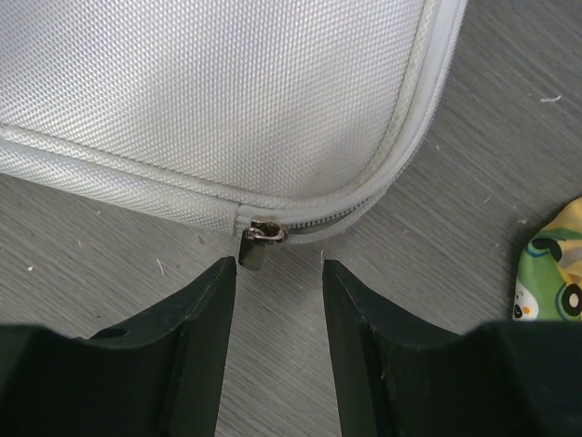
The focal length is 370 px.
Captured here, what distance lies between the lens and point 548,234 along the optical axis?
0.649 feet

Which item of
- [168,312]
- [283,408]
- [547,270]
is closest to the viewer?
[168,312]

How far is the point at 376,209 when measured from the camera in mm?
216

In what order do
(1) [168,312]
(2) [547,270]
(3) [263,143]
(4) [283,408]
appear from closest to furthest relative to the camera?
(1) [168,312], (3) [263,143], (2) [547,270], (4) [283,408]

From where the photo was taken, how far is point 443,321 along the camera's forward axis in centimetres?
22.3

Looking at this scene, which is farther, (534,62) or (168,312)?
(534,62)

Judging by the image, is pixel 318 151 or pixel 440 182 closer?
pixel 318 151

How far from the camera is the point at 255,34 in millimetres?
110

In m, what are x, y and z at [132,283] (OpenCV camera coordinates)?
(-0.094, 0.039, 0.213)

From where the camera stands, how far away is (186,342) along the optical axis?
0.249 ft

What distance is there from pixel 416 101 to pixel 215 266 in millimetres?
88

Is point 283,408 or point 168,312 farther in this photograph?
point 283,408

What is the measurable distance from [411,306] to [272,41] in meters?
0.17

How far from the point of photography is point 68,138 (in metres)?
0.11

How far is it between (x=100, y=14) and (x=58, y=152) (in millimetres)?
43

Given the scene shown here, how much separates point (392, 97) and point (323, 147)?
0.089 feet

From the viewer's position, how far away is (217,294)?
4.30 inches

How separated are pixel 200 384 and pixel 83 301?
0.16 meters

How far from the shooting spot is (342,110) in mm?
115

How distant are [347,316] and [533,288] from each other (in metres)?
0.16

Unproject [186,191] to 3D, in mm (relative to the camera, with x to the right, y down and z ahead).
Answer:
(-33, -9, 116)

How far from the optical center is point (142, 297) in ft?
0.70

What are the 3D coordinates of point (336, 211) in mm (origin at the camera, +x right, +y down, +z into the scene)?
(15, -2, 124)
